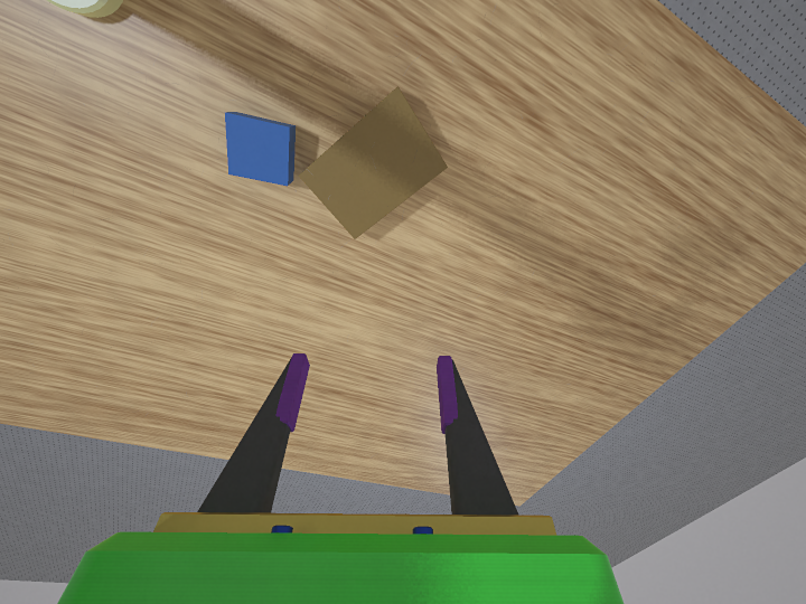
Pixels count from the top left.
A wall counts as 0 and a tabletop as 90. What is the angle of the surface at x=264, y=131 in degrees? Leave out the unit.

90

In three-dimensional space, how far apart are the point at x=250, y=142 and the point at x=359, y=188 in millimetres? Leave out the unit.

127

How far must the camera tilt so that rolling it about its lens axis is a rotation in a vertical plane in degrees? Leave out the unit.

58

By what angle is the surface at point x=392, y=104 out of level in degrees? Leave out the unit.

0

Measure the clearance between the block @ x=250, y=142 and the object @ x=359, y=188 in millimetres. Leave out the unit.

12

